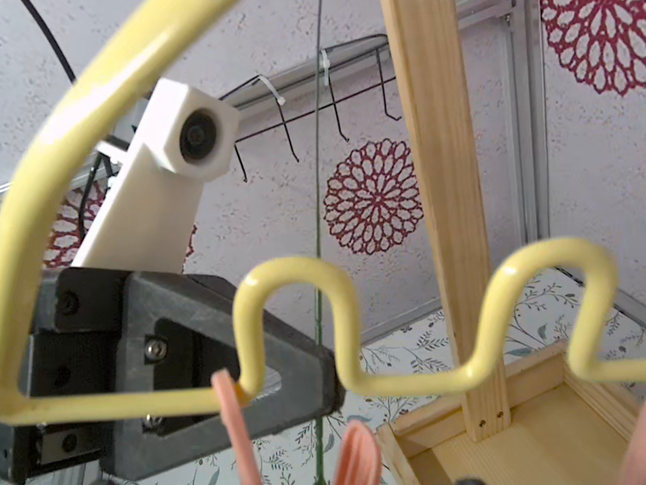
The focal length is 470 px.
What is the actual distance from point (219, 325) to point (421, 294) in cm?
68.7

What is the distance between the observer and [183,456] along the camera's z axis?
0.489 feet

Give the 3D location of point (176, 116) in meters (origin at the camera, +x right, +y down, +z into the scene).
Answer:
(-0.056, -0.044, 0.172)

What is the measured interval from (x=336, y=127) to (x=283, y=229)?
0.15m

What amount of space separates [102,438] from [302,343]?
82 mm

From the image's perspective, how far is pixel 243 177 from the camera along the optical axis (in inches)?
24.80

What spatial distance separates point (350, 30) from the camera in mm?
596

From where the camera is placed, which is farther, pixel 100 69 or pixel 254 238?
pixel 254 238

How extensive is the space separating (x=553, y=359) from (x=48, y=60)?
646mm

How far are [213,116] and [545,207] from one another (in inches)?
27.73

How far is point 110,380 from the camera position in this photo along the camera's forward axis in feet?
0.53

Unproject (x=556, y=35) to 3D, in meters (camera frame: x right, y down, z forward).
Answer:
(0.295, -0.246, 0.622)

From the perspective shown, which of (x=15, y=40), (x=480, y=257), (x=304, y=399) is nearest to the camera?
(x=304, y=399)

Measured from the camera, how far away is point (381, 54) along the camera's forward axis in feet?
1.94

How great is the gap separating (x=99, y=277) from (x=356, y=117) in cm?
53.2

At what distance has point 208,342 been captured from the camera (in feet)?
0.55

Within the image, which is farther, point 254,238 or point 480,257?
point 254,238

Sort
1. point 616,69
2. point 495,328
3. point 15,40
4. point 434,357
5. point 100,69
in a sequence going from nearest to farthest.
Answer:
point 100,69
point 495,328
point 15,40
point 616,69
point 434,357

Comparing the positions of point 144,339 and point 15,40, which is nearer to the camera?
point 144,339

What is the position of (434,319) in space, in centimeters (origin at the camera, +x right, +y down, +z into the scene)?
(16.2, 10.7, 71.1)

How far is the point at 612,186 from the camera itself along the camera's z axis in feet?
2.07

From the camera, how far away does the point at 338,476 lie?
116 mm

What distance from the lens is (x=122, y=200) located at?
17.7 centimetres
